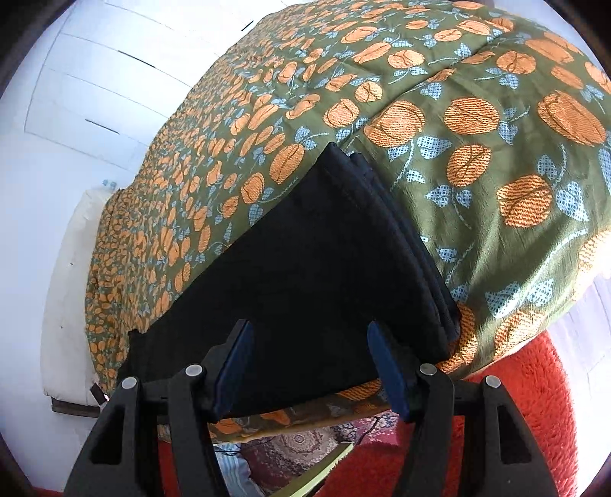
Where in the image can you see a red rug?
(535,413)

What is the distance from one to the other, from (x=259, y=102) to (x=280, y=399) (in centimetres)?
39.8

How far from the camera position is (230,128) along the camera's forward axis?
13.84 inches

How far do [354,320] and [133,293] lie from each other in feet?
2.64

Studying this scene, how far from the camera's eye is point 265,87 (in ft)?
1.05

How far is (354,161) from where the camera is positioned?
131mm

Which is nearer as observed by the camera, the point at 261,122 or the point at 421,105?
the point at 421,105

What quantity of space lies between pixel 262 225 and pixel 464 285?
0.14 meters

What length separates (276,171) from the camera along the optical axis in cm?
21.3

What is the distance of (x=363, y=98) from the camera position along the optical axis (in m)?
0.16

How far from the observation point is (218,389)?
6.8 centimetres

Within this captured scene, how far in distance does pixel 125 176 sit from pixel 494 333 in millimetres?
2930

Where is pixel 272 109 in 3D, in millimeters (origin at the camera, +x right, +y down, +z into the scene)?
(-53, -215, 278)

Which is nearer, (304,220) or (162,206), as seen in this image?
(304,220)

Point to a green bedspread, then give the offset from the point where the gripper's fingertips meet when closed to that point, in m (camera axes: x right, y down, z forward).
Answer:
(477, 160), offset (0.086, -0.089, -0.039)

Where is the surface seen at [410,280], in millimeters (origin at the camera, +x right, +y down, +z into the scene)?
(44, 8, 97)

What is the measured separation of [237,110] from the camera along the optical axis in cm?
36.0

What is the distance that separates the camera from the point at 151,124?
5.267 ft

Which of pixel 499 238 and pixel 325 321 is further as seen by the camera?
pixel 325 321
